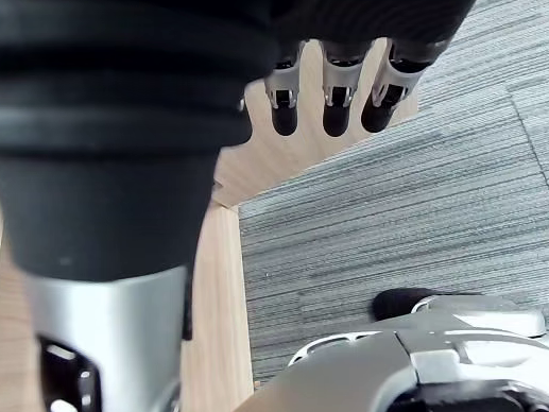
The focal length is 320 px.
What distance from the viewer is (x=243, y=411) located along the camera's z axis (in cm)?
10.0

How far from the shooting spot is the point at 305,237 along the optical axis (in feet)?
2.216

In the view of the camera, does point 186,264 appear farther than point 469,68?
No

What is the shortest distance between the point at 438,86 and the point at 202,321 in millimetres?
690

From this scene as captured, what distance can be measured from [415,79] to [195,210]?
0.381ft

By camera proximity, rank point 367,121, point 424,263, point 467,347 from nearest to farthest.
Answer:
point 467,347, point 367,121, point 424,263

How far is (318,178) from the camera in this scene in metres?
0.707

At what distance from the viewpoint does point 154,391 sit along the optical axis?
62 millimetres

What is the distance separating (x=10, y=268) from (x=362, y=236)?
0.532 metres

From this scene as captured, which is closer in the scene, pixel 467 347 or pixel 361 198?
pixel 467 347

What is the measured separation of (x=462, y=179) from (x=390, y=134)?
173mm

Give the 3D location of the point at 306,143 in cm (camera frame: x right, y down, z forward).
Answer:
(5.9, -11.6, 59.5)

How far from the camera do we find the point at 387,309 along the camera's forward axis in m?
0.569

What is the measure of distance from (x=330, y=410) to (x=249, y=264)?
0.626 m

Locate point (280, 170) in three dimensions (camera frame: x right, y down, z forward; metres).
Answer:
(0.012, -0.072, 0.645)

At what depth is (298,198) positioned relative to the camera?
709 millimetres

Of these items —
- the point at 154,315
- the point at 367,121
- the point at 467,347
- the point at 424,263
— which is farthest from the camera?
the point at 424,263

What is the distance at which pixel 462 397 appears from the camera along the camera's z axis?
2.89 inches

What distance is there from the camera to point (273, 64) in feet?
0.207

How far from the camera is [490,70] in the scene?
636 mm

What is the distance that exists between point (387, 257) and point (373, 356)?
1.797ft

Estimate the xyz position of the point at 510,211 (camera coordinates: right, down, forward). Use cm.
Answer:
(41.7, 1.0, 54.6)

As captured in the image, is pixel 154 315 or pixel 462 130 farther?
pixel 462 130
